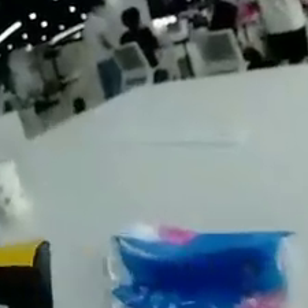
Operator: How far from the camera would you say the blue packet @ <203, 282> is? Reply in plain English.
Robot: The depth of the blue packet @ <203, 282> is 19.3 centimetres.
Operator: Find the distance between the spot at <212, 191> and the camera. Reply in plain English.
Robot: The estimated depth of the spot at <212, 191> from the camera is 33.5 centimetres.
Operator: which one closer to camera, the spot at <43, 88> or the spot at <239, 219>? Reply in plain English.
Robot: Between the spot at <43, 88> and the spot at <239, 219>, the one closer to the camera is the spot at <239, 219>.
